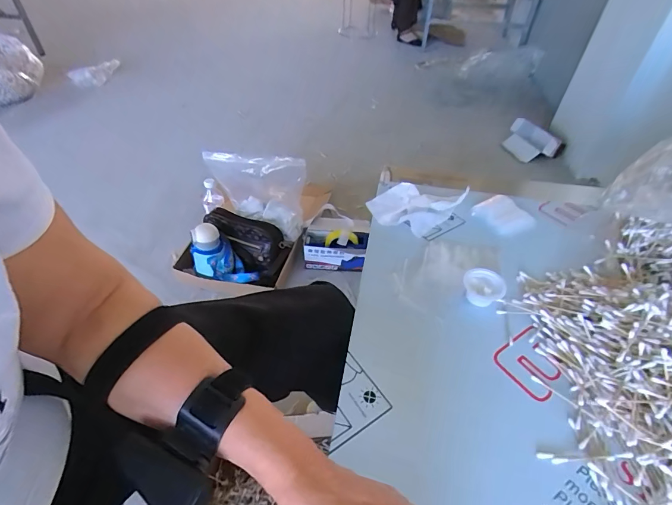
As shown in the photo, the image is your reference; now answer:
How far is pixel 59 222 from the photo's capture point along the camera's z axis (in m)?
0.243

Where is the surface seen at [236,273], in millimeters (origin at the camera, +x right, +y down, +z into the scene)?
(-284, 60, 1034)

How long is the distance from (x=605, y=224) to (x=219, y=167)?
88.9 cm

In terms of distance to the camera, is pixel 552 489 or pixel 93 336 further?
pixel 552 489

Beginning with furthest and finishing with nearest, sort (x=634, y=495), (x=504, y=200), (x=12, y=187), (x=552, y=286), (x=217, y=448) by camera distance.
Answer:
1. (x=504, y=200)
2. (x=552, y=286)
3. (x=634, y=495)
4. (x=217, y=448)
5. (x=12, y=187)

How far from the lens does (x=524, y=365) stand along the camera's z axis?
43.0 cm

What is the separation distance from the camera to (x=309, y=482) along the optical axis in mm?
233

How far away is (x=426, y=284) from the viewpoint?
20.40 inches

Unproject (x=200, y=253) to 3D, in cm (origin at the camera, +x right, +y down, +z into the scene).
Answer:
(-37.0, 0.2, 98.7)

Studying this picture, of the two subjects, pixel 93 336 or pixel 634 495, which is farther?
pixel 634 495

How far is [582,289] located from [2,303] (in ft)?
1.891

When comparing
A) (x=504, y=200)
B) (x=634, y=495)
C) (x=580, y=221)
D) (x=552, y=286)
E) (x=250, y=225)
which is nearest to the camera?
(x=634, y=495)

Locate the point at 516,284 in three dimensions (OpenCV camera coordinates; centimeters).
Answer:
(25.9, 4.6, 51.7)

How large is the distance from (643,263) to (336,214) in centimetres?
88.8

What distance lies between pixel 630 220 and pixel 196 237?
923 mm

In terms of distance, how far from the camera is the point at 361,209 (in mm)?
1435

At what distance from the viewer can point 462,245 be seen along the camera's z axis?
1.876ft

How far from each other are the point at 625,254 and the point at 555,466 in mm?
330

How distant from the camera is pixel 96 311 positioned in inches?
10.11

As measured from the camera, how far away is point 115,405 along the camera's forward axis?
26.7 cm

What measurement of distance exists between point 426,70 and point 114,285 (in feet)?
9.108

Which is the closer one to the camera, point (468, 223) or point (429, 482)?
point (429, 482)

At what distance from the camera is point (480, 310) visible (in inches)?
19.11
